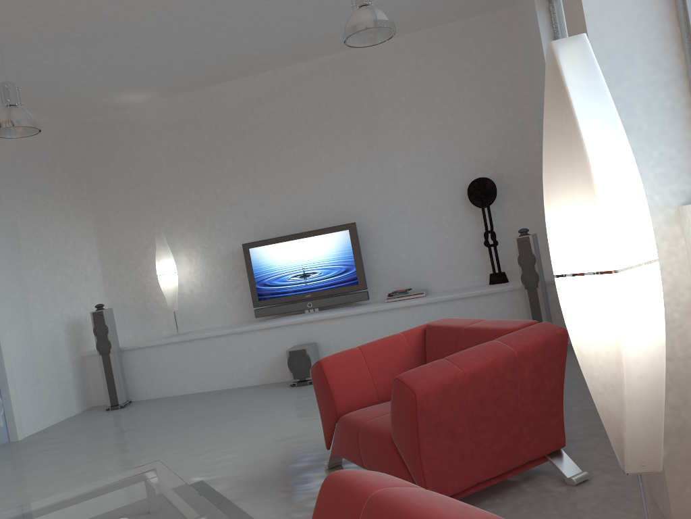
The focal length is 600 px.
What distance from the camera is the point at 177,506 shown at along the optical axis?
261cm

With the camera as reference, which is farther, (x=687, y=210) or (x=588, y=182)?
(x=687, y=210)

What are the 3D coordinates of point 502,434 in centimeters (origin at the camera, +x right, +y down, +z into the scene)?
(72, 80, 274)

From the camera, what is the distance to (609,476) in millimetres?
2800

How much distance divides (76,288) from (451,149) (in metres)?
4.67

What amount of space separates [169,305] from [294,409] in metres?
2.62

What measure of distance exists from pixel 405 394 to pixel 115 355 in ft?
16.5

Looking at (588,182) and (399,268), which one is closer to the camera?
(588,182)

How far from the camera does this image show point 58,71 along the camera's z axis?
19.2 ft

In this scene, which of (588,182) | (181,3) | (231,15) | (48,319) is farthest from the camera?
(48,319)

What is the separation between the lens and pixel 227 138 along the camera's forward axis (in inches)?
282

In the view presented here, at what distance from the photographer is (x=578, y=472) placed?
2.82 metres

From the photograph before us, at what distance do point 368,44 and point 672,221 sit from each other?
110 inches

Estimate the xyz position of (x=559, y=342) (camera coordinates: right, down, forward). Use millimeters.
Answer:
(1021, 395, 2862)

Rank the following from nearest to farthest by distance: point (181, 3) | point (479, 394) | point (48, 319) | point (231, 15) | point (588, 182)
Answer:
point (588, 182)
point (479, 394)
point (181, 3)
point (231, 15)
point (48, 319)

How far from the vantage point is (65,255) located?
7063 millimetres

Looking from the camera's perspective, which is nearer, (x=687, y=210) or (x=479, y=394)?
(x=687, y=210)

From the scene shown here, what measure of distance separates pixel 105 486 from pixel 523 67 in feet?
18.2

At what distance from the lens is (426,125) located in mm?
6601

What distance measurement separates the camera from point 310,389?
5854mm

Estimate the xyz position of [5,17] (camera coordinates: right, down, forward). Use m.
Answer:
(-2.62, -1.86, 4.61)

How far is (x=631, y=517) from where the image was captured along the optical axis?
240cm

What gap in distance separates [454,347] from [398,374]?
0.38 metres
